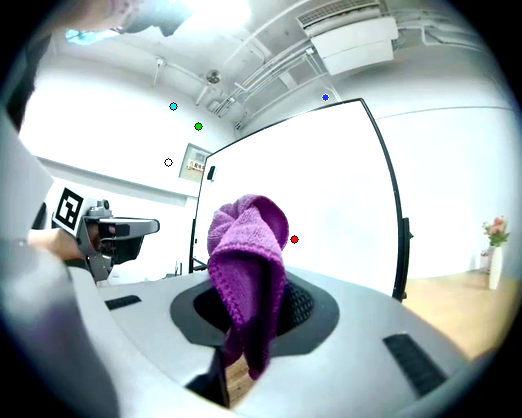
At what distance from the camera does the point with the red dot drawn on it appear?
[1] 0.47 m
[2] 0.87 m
1
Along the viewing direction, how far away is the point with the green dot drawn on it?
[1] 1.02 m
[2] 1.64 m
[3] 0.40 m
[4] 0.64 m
2
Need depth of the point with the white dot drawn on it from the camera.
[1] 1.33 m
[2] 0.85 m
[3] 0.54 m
1
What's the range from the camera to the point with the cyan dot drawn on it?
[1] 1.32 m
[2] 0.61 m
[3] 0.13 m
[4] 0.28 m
1
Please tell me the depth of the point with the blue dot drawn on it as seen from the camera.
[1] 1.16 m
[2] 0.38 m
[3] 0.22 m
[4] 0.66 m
1
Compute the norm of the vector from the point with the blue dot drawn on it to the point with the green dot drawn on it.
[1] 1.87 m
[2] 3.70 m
1
